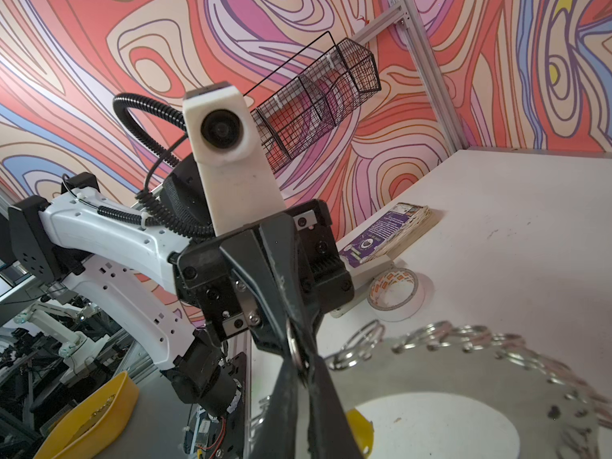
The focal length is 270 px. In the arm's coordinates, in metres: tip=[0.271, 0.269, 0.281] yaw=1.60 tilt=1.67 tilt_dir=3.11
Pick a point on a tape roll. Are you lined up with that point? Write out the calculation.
Tape roll: pixel (395, 291)
Where the gripper would land if lowered straight down: (295, 370)
Gap right in the picture ≈ 0.046 m
Gap up in the picture ≈ 0.328 m
Picture right, in the arm's axes = (cos(yaw), sin(yaw)) = (cos(1.60), sin(1.60)) = (-0.029, 1.000)
Picture up, in the arm's axes = (-sin(yaw), cos(yaw)) = (-1.000, -0.029)
Move = gap right × picture right + gap up × picture up = 0.046 × (-0.029, 1.000) + 0.328 × (-1.000, -0.029) = (-0.329, 0.036) m
Goal = tip + move = (0.271, 0.269) + (-0.329, 0.036) = (-0.058, 0.305) m
Distance to move = √((-0.329)² + 0.036²) = 0.331 m
Lined up (within 0.02 m)? 0.331 ≥ 0.02, so no
